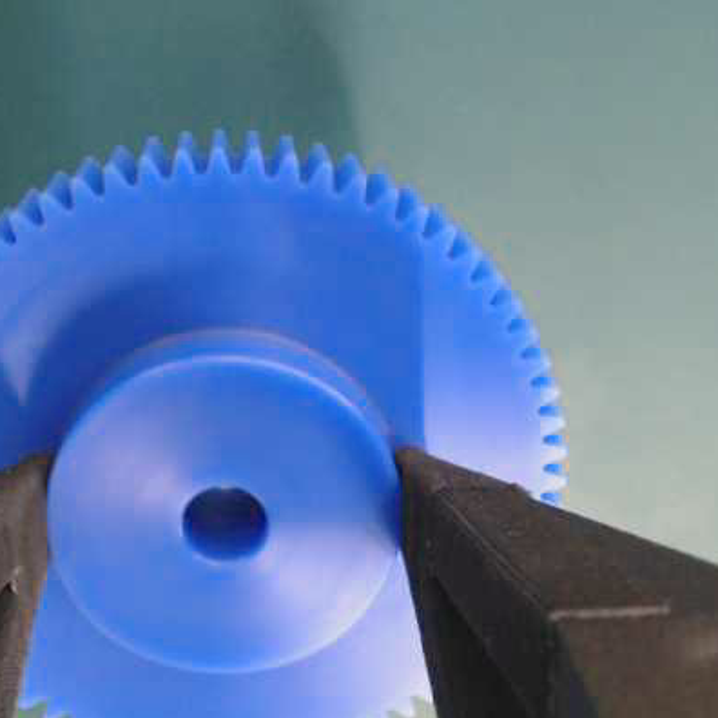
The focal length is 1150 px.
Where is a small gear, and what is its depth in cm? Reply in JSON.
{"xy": [225, 325], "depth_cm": 16.6}
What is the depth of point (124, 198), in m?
0.159
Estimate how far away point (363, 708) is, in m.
0.181
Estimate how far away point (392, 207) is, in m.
0.160
